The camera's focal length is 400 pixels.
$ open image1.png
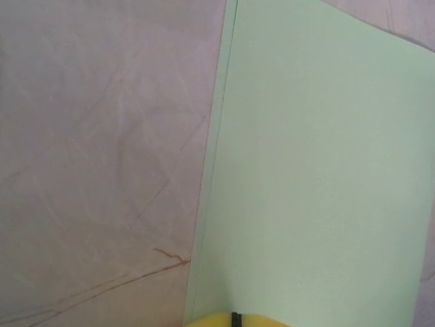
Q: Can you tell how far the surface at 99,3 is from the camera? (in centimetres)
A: 6.6
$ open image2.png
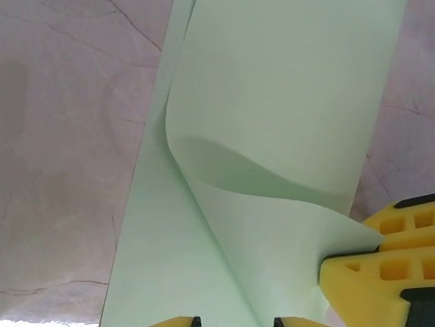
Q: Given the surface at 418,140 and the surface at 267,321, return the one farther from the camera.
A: surface at 418,140
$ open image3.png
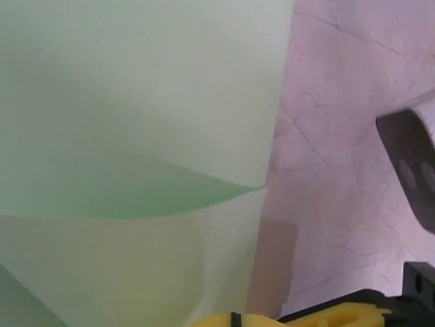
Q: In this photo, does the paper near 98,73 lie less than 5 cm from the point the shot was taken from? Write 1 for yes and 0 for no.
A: 0
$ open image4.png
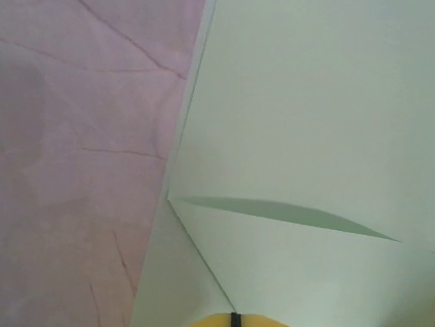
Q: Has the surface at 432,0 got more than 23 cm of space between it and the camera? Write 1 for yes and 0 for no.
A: 0
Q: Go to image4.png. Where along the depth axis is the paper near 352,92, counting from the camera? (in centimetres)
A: 11.4
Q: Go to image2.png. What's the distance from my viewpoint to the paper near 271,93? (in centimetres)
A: 14.4
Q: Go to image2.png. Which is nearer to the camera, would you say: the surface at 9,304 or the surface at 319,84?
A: surface at 9,304
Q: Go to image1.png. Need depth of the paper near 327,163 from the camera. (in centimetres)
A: 10.7
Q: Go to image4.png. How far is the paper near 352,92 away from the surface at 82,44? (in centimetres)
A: 7.4
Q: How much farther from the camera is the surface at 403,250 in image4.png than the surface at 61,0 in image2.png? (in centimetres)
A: 2.3
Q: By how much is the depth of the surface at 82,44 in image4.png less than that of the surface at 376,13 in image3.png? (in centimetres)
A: 8.1
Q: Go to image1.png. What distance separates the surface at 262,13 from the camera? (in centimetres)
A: 8.7
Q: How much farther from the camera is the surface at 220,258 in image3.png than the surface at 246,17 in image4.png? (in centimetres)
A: 2.1
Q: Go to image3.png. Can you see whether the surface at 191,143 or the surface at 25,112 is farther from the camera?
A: surface at 191,143
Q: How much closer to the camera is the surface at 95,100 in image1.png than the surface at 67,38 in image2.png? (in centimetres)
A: 3.9
